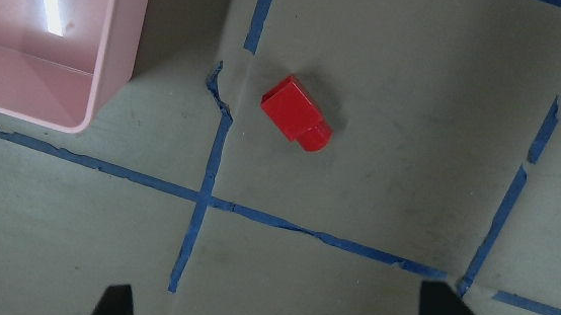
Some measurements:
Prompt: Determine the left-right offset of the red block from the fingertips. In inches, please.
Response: 1 inch right

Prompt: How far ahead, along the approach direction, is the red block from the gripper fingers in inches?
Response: about 8 inches

